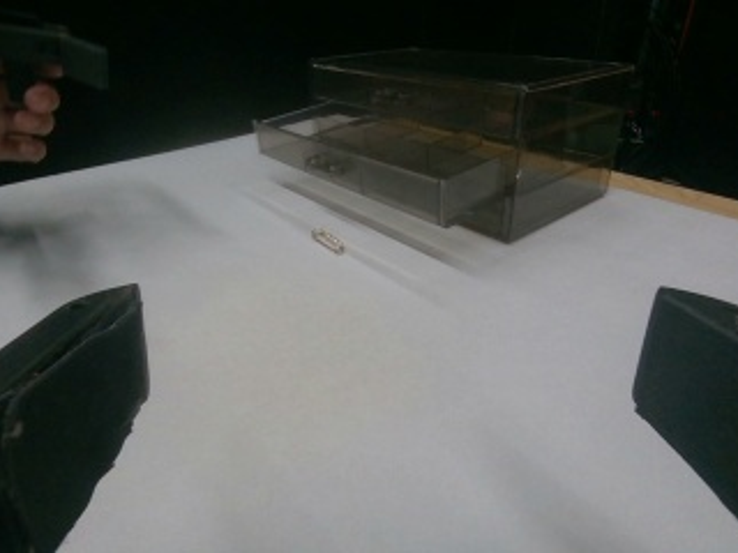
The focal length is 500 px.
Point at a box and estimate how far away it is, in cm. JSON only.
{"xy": [467, 137], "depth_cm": 34.4}
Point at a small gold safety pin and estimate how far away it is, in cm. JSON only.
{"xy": [324, 236], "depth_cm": 37.5}
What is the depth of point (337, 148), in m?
0.357
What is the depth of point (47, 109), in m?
0.353
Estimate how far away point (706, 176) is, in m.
2.019
